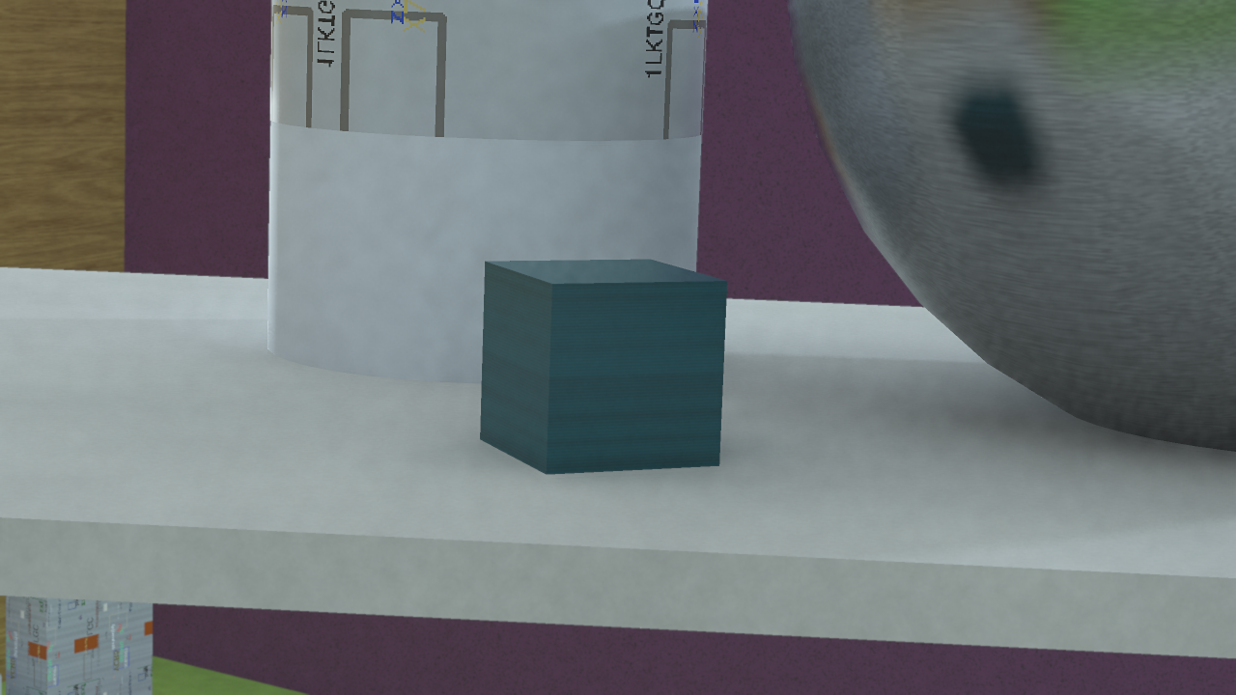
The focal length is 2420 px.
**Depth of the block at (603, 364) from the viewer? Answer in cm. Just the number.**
32.5

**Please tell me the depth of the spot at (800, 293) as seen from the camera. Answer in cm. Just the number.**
378.6

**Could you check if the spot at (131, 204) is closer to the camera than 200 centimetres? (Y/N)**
N

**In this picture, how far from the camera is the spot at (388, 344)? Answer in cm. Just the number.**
39.8

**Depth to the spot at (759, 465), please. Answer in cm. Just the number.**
33.6

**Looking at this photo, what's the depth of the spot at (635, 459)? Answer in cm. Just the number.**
32.9

